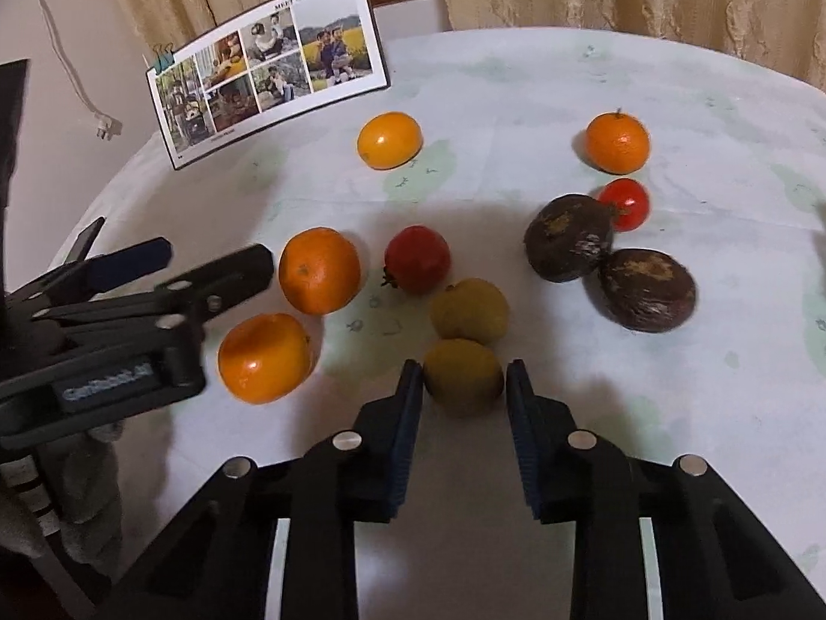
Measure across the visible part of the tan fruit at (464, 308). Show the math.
Physical size: about 2.9 cm
Opposite edges: (430, 304), (509, 315)
Size in the image = sqrt((509 - 430)^2 + (315 - 304)^2) = 80 px
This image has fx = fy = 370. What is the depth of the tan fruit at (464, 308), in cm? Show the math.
Distance from the camera = focal length * physical size / size in the image = 370 * 2.9 / 80 = 13.4 cm
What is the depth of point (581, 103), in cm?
25.8
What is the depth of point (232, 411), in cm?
13.8
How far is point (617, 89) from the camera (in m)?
0.271
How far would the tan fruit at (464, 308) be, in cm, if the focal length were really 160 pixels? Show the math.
Distance from the camera = focal length * physical size / size in the image = 160 * 2.9 / 80 = 5.8 cm
